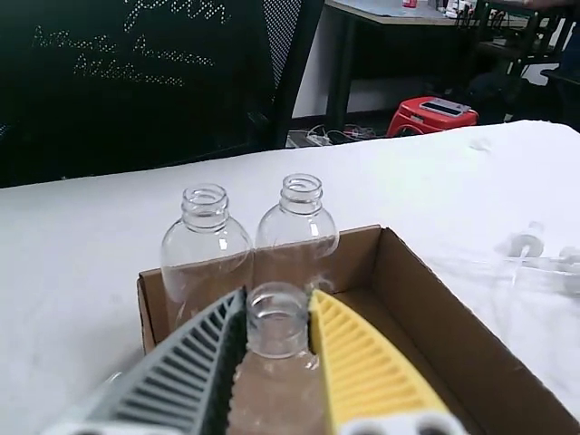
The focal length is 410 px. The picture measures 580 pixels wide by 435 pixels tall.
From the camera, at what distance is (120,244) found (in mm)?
303

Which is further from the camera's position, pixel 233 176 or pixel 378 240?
pixel 233 176

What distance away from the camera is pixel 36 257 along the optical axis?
28.3 cm

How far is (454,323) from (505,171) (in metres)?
0.304

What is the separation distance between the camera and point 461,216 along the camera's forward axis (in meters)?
0.387

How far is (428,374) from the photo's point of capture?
239 mm

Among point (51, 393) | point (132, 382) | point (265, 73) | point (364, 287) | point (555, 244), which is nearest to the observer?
point (132, 382)

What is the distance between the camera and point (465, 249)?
350 mm

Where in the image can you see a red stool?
(435, 114)

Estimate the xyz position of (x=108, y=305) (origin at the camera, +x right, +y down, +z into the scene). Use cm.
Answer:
(-11.0, 5.8, 26.2)

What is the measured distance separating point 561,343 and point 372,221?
16.1 cm

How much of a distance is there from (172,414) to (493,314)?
0.281m

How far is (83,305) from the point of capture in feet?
0.853

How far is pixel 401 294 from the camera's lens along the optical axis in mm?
259

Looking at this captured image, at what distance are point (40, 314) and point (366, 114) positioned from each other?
171.8cm

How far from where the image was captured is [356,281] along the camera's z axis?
28.3 cm

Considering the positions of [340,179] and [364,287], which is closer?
[364,287]

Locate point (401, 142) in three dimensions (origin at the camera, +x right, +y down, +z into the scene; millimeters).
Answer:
(138, -83, 478)
